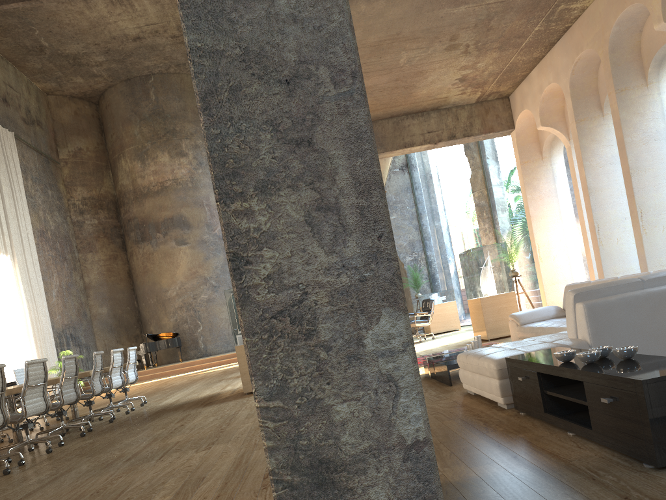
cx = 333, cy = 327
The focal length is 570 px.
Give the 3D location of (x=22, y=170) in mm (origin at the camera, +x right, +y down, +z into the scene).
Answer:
(-10285, -5177, 18929)

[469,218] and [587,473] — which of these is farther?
[469,218]

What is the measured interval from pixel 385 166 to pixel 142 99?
13.3 m

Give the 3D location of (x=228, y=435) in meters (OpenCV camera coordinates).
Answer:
(-0.93, 0.96, 5.08)

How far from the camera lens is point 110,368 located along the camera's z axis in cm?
873

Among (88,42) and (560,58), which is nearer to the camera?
(560,58)

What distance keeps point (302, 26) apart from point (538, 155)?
8847 mm

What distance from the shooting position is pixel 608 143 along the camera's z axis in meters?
7.48

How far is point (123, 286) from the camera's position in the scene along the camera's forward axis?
23571 millimetres

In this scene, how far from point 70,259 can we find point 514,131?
17712 mm

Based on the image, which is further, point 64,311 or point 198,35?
point 64,311

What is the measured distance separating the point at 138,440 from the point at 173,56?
1950cm

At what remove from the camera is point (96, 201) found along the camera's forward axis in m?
23.1

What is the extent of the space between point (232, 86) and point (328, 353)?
2.44 ft

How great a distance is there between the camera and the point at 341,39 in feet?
4.96

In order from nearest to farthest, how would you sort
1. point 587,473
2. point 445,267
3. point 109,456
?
1. point 587,473
2. point 109,456
3. point 445,267

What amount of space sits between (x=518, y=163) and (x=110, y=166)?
19.4 metres

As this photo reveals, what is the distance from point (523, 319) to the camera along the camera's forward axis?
21.1ft

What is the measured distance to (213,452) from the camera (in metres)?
4.43

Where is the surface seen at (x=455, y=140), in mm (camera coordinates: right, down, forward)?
(2004, -3045, 9345)

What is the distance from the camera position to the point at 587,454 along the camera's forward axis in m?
2.63

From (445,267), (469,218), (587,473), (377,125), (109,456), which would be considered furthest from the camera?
(469,218)

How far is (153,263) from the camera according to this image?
2258cm
